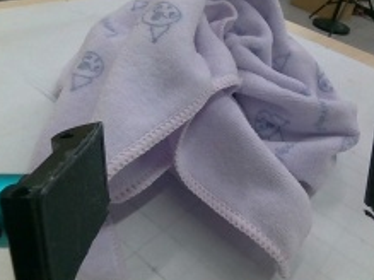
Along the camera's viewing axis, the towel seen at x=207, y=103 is 18.5 centimetres out.
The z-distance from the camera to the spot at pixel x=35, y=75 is 29.5 centimetres.
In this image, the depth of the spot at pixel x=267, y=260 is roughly 18.9 centimetres.
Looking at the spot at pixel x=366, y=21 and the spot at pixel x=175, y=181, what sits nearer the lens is the spot at pixel x=175, y=181.
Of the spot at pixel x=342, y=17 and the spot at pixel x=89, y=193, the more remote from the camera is the spot at pixel x=342, y=17.
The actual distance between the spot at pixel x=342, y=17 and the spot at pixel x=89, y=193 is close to 303.5 centimetres.
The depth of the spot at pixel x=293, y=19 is 256.5 centimetres.
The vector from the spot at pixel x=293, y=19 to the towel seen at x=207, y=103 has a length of 262.8 centimetres.
